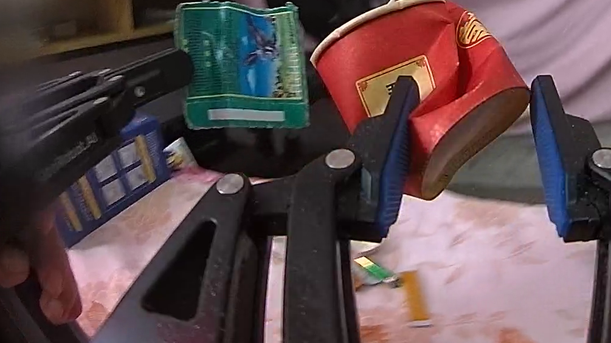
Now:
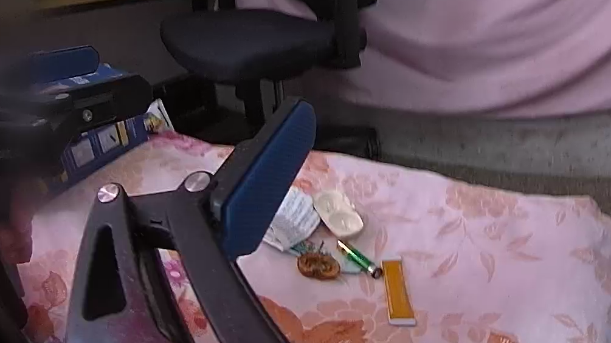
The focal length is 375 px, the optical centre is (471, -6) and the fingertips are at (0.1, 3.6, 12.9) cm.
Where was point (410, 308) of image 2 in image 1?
[427, 311]
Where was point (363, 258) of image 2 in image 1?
[380, 271]
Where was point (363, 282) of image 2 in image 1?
[383, 292]
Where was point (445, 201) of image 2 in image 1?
[456, 215]
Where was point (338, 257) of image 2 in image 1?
[360, 272]
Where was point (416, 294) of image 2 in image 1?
[432, 299]
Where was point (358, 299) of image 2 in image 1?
[379, 306]
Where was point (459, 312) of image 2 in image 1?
[471, 312]
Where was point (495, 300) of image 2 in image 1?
[503, 300]
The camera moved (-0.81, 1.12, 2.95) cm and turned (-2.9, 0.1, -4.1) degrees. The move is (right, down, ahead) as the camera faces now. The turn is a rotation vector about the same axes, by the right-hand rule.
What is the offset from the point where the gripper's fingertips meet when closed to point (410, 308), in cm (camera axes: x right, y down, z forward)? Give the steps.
In image 1: (427, 311)
Lens distortion: too large to triangulate
Depth by eye ~ 17.2 cm
Right of the camera ~ -3.8 cm
Down from the camera ~ 19.9 cm
Offset = (right, down, depth) - fingertips = (-3.8, 19.9, 17.2) - (0.1, 3.6, 12.9) = (-3.9, 16.3, 4.3) cm
Between the fingers? no
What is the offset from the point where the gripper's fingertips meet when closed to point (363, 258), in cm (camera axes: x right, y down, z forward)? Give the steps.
In image 1: (380, 271)
Lens distortion: too large to triangulate
Depth by eye ~ 21.1 cm
Right of the camera ~ -7.7 cm
Down from the camera ~ 19.0 cm
Offset = (right, down, depth) - fingertips = (-7.7, 19.0, 21.1) - (0.1, 3.6, 12.9) = (-7.8, 15.4, 8.2) cm
Between the fingers? no
